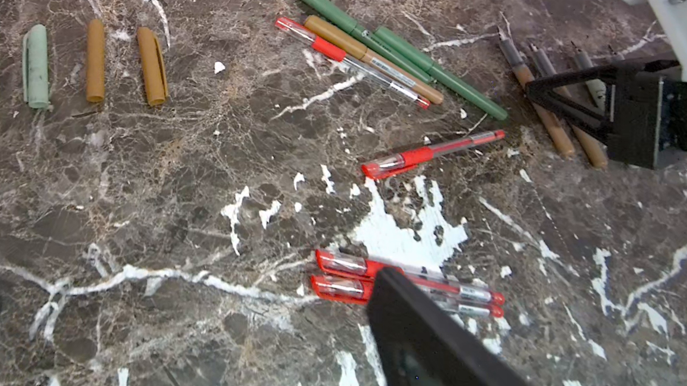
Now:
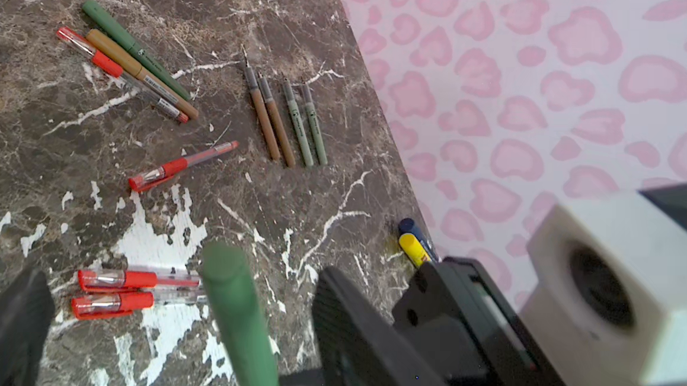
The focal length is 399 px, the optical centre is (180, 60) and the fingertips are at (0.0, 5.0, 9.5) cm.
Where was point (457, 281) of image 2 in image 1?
out of view
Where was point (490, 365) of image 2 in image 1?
out of view
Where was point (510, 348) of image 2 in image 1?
out of view
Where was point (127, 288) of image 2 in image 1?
[369, 277]
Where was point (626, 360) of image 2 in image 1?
out of view
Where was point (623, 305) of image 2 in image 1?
out of view
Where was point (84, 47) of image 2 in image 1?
[303, 34]
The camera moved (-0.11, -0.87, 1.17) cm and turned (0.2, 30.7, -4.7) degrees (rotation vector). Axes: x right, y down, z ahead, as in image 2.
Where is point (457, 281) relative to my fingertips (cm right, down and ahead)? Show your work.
In image 1: out of view, so can't triangulate
Depth ≈ 16.6 cm
Right of the camera ≈ 11.6 cm
Down from the camera ≈ 8.6 cm
From the fingertips = (right, down, depth) − fingertips = (11.6, 8.6, 16.6) − (0.0, 5.0, 9.5) = (11.6, 3.6, 7.1) cm
Would closing now pinch that exact spot? no
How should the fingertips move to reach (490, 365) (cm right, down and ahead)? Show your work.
In image 1: out of view, so can't triangulate
Depth ≈ 14.0 cm
Right of the camera ≈ 10.9 cm
Down from the camera ≈ 10.1 cm
From the fingertips = (right, down, depth) − fingertips = (10.9, 10.1, 14.0) − (0.0, 5.0, 9.5) = (10.9, 5.1, 4.5) cm
Would closing now pinch that exact spot? no
